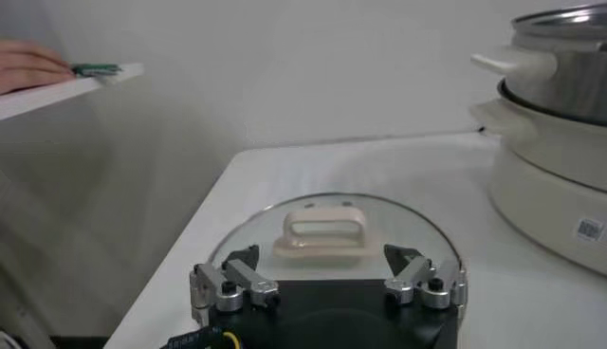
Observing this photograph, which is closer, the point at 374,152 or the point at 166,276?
the point at 166,276

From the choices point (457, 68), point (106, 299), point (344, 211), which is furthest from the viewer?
point (106, 299)

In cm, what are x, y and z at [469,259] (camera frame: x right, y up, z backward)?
(17.5, -8.8, -33.4)

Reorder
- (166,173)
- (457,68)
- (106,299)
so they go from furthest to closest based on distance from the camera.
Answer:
(106,299), (166,173), (457,68)

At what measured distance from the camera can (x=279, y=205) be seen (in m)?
0.467

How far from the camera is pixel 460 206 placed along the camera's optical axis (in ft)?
1.363

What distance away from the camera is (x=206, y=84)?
0.626 meters

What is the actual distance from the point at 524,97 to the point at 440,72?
292mm

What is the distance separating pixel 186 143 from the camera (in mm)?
693

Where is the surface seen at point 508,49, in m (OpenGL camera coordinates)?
(0.200, 0.126, -0.305)

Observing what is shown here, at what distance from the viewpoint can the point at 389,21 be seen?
544 mm

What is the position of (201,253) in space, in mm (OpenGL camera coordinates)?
(-133, -96, -393)

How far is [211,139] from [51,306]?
87.9cm

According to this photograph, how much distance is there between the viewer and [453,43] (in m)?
0.552

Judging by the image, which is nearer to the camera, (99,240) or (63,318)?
(99,240)

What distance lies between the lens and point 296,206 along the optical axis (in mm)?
457

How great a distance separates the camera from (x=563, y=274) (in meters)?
0.302

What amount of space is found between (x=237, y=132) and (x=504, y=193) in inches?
19.79

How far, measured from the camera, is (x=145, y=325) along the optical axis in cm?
30.8

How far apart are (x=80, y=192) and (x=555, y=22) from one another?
0.983 metres

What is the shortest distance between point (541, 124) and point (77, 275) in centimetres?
116.9

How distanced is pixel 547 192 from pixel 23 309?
1.433m

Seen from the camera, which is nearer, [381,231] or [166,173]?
[381,231]
